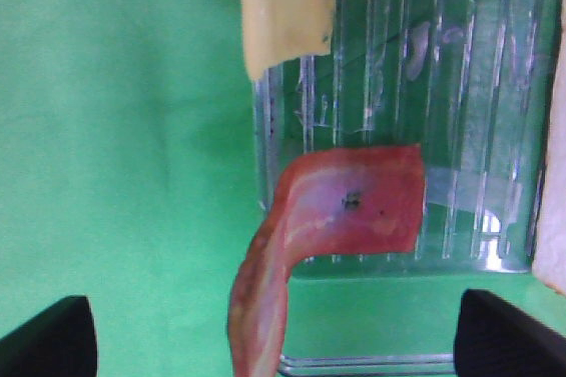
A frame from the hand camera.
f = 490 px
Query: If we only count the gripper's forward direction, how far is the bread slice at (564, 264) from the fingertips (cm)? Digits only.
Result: 5
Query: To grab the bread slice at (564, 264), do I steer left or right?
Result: right
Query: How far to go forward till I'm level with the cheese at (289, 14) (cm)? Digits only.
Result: 5
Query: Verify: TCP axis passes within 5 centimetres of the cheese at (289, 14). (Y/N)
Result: N
